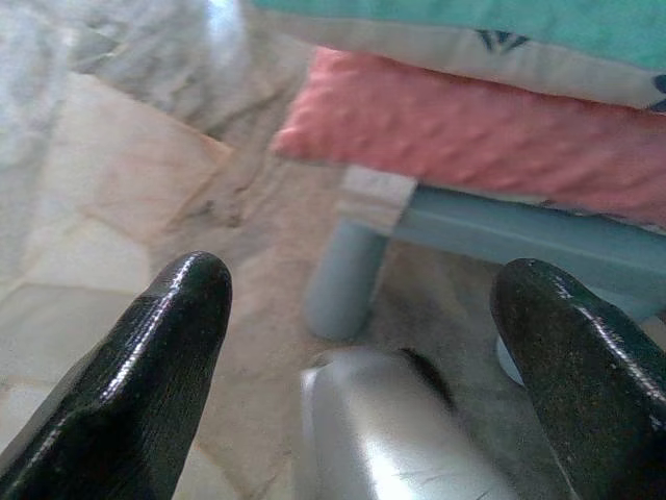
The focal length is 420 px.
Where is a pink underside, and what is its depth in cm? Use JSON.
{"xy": [380, 114], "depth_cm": 27.3}
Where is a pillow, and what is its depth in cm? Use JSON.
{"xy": [595, 51], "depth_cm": 21.8}
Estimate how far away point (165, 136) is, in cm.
74.3
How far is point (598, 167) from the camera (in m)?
0.267
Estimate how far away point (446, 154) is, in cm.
27.4
